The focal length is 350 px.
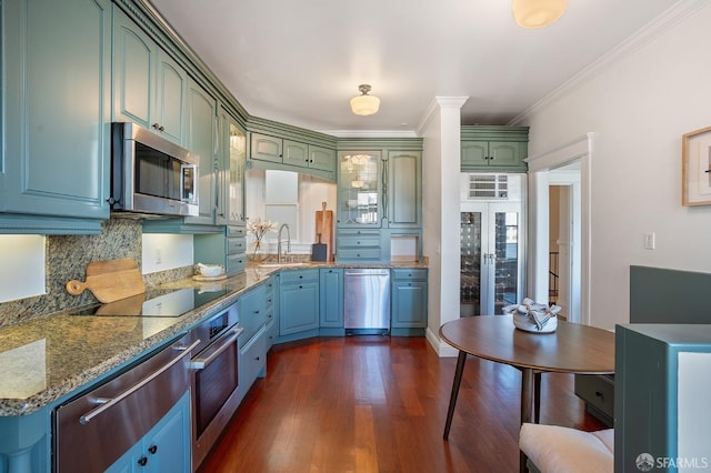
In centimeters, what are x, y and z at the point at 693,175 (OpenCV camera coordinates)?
(200, -36, 205)

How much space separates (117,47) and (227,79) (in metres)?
1.62

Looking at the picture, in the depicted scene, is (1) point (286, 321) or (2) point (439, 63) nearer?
(2) point (439, 63)

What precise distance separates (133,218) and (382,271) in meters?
2.69

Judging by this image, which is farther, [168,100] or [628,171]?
[628,171]

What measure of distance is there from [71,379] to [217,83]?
242cm

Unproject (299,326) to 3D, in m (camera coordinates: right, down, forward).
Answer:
(-0.63, 1.02, 3.91)

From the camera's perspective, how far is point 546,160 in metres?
3.64

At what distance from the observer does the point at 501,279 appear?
4.09 meters

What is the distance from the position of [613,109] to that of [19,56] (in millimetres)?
3489

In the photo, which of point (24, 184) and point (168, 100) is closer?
point (24, 184)

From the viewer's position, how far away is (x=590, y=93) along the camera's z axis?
2.94 meters

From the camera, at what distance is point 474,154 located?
13.4 ft

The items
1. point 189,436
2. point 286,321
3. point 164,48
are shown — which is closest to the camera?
point 189,436

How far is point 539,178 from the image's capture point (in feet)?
12.8

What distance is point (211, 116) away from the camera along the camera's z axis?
2.69m

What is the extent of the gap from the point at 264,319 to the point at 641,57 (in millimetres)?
3473

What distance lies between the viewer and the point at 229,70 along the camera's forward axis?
116 inches

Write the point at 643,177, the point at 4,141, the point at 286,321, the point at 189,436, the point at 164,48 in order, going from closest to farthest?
the point at 4,141 → the point at 189,436 → the point at 164,48 → the point at 643,177 → the point at 286,321

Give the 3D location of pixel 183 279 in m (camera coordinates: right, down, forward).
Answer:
(-1.39, 0.35, 2.81)

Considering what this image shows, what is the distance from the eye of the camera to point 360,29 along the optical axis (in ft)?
7.58

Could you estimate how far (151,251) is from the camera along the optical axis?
2.45 metres

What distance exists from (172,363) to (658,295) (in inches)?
103
